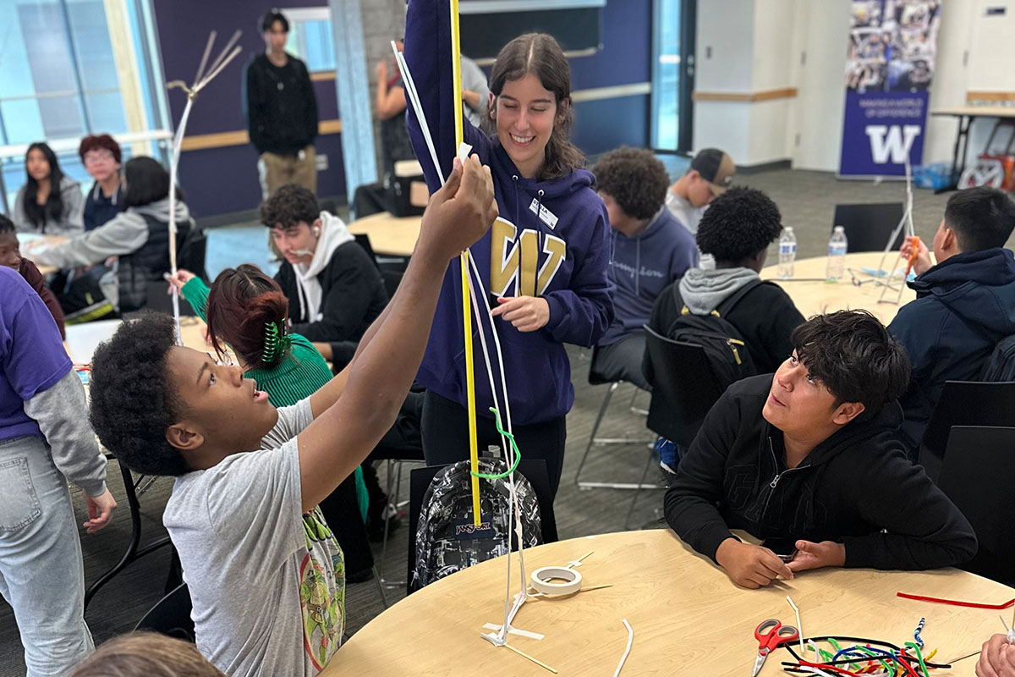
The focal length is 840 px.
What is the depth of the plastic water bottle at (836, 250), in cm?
377.1
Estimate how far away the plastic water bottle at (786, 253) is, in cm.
383.4
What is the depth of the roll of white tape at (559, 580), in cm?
161.2
